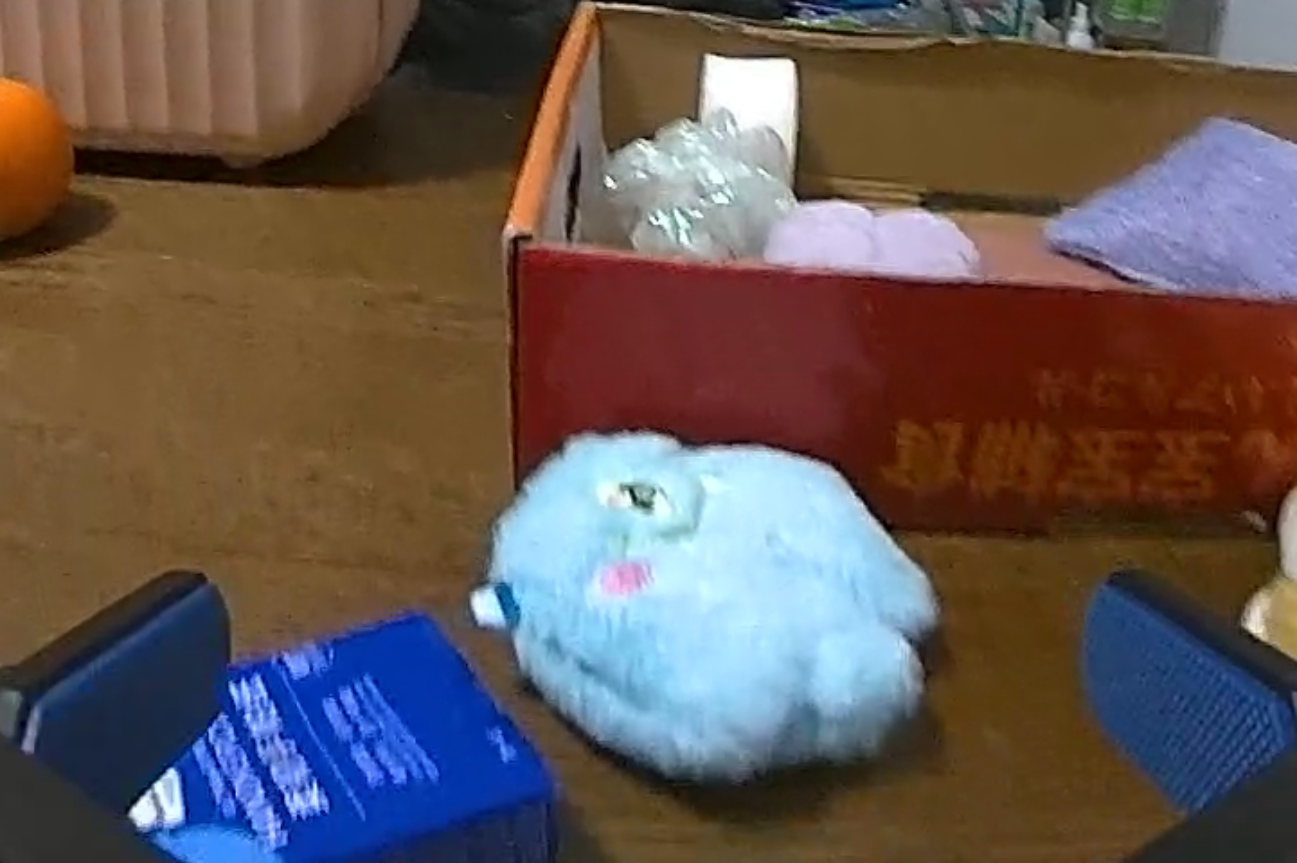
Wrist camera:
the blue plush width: 8.4 centimetres
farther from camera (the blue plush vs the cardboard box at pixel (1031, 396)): the cardboard box
